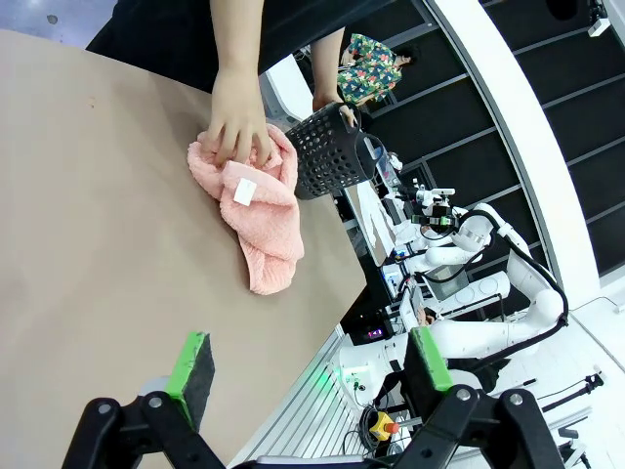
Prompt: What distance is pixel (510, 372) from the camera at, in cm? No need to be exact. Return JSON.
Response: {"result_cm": 357}

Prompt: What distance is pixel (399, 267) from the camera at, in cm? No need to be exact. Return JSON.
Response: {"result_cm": 223}

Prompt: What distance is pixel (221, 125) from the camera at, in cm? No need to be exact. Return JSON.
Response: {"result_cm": 51}

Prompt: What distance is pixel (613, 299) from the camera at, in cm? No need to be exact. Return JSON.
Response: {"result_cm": 354}

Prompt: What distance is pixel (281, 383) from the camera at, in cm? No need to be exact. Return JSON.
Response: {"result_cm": 54}

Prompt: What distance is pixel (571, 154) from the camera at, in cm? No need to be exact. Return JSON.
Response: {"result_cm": 377}

